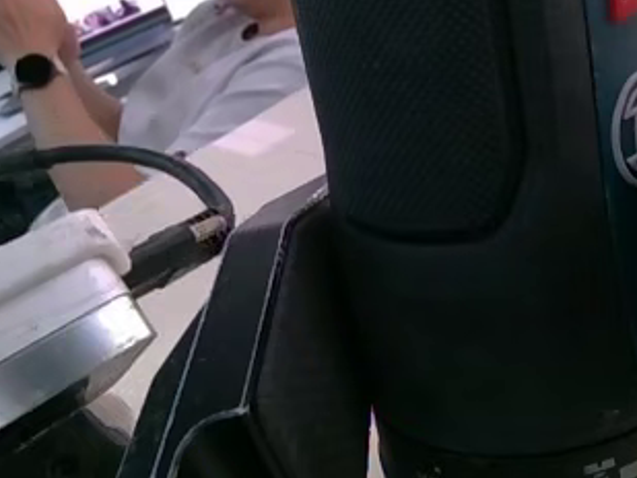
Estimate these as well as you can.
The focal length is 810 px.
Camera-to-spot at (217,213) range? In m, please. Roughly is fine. 0.17 meters.
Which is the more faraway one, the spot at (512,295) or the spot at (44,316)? The spot at (44,316).
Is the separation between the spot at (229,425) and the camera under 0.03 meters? Nope.
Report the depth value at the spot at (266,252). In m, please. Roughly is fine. 0.08 meters.
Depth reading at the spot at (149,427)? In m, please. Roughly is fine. 0.07 meters.
